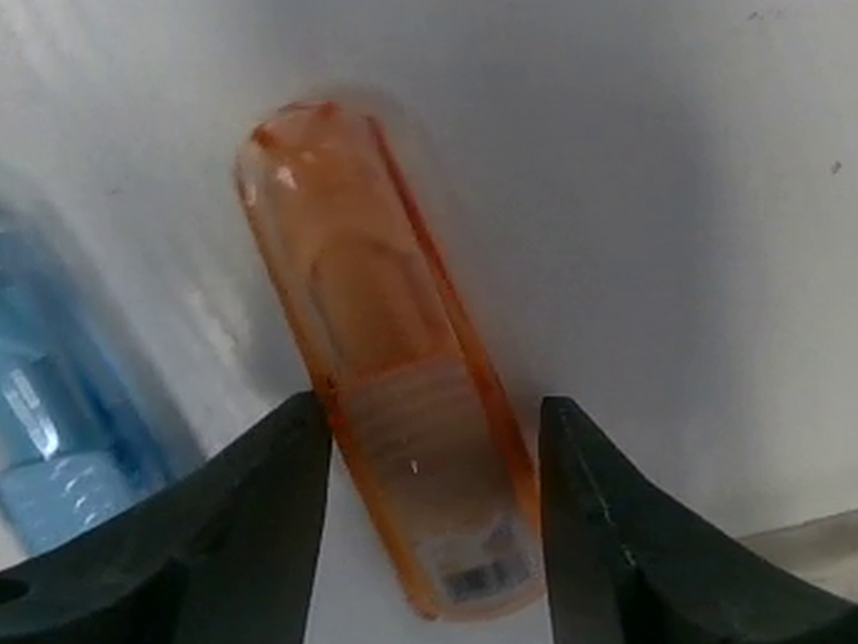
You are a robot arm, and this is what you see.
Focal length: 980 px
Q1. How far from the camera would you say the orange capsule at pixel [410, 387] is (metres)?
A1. 0.13 metres

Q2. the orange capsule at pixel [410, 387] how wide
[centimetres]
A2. 2 centimetres

